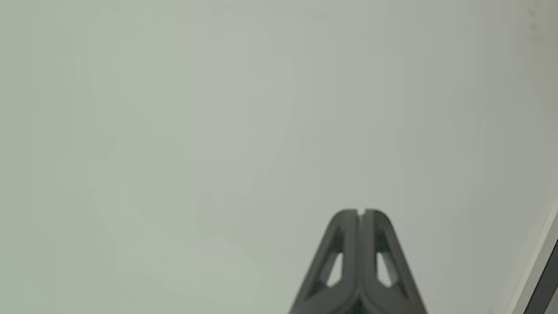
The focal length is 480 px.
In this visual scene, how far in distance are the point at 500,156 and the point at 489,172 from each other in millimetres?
29

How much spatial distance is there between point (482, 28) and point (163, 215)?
528mm

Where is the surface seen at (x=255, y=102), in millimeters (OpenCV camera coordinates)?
(-31, -73, 668)

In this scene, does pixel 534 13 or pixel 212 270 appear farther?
pixel 212 270

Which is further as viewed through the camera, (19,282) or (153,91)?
(19,282)

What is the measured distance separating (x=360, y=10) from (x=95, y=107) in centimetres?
37.3

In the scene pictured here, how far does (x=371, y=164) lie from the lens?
0.689m

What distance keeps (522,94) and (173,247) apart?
57.2cm

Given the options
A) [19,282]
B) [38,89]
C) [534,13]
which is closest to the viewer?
[534,13]

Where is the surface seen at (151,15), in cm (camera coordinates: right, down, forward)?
(-15.3, -17.3, 63.5)

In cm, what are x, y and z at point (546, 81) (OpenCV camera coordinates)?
(37.1, -10.8, 61.8)

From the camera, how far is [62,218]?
762mm

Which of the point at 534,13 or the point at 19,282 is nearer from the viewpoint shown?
the point at 534,13

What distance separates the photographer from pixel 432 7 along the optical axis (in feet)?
1.952

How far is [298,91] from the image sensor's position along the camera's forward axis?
0.655 m

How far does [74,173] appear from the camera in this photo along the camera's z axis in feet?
2.400

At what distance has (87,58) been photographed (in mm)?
663

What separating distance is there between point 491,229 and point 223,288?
45.0 centimetres

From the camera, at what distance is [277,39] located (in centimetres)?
63.1

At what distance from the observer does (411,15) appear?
60.2cm

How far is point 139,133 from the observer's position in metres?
0.700

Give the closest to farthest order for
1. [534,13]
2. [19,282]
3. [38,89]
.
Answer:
[534,13] → [38,89] → [19,282]

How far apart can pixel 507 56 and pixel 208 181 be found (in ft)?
1.502
